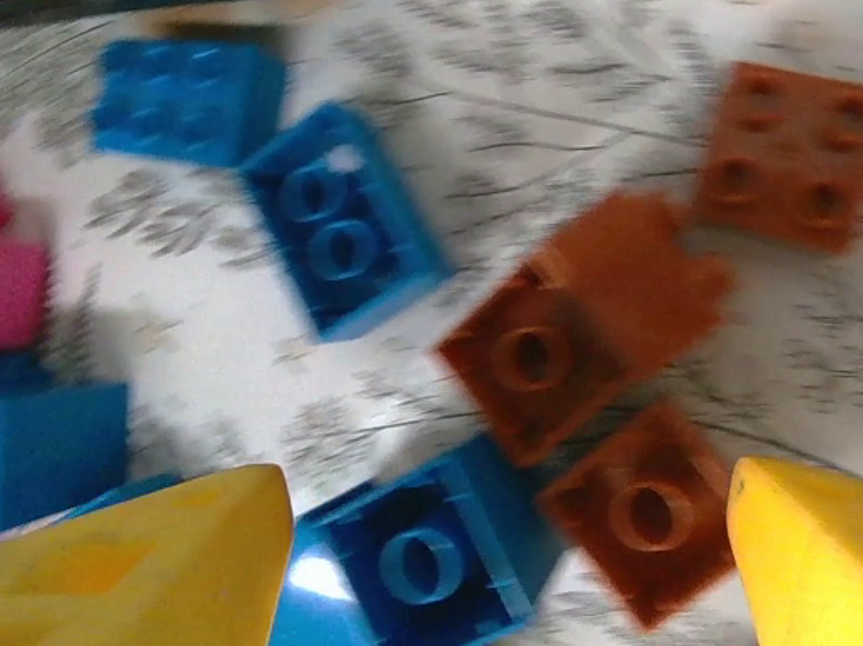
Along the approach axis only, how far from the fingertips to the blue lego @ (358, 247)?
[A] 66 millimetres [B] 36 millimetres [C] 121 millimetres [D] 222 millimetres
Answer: A
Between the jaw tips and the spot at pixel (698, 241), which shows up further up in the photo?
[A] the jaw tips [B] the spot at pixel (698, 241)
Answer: B
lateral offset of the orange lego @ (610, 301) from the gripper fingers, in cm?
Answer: Right by 1.9 centimetres
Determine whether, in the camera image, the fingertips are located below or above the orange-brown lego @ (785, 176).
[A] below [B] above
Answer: A
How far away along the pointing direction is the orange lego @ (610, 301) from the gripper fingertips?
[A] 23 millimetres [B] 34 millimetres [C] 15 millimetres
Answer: B
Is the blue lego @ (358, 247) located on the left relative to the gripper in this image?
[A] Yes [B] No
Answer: A
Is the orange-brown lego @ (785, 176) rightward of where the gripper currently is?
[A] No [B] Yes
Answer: B
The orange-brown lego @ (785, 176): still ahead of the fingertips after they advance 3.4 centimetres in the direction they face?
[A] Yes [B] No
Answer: A
